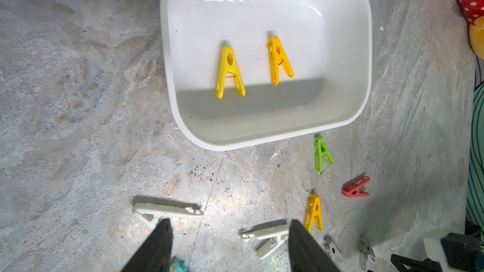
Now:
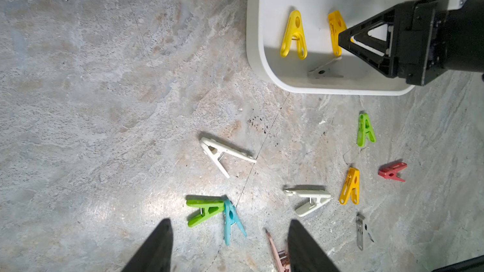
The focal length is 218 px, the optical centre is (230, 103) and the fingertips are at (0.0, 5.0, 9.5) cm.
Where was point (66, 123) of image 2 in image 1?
out of view
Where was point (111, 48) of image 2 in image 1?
[2, 128]
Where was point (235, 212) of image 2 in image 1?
out of view
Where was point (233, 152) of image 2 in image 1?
[174, 213]
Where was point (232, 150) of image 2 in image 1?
[172, 210]
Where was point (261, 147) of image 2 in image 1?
[209, 197]
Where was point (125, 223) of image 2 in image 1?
out of view
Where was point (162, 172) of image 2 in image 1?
[92, 251]
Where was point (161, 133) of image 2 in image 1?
[84, 209]
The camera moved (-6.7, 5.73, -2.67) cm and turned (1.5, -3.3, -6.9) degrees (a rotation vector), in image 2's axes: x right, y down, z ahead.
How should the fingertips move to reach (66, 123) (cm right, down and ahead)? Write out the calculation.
In image 1: out of view, so can't triangulate
Depth ≈ 22.6 cm
Right of the camera ≈ -17.1 cm
Down from the camera ≈ 1.9 cm
From the fingertips = (right, down, depth) - fingertips = (-17.1, 1.9, 22.6) - (0.0, 5.0, 9.5) = (-17.1, -3.1, 13.1) cm
Between the fingers? no
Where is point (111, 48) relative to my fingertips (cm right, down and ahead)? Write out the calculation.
In image 1: (2, 128)
Lens distortion: small
Corrected for the turn = (2, 128) rotated by (-1.5, 3.3, 6.9) degrees = (25, 107)
Parallax in x = 25 - 111 = -86 px
Pixels from centre = 25 - 230 = -205 px
Depth = (focal length × move right - pixels from centre × move ahead) / parallax = (218 × (-6.7) - (-205) × (-2.67)) / (-86) = (-1460.6 - 547.35) / (-86) = -2007.95 / (-86) = 23.3 cm
Right of the camera ≈ -12.7 cm
Down from the camera ≈ -5.6 cm
From the fingertips = (right, down, depth) - fingertips = (-12.7, -5.6, 23.3) - (0.0, 5.0, 9.5) = (-12.7, -10.6, 13.8) cm
Between the fingers? no
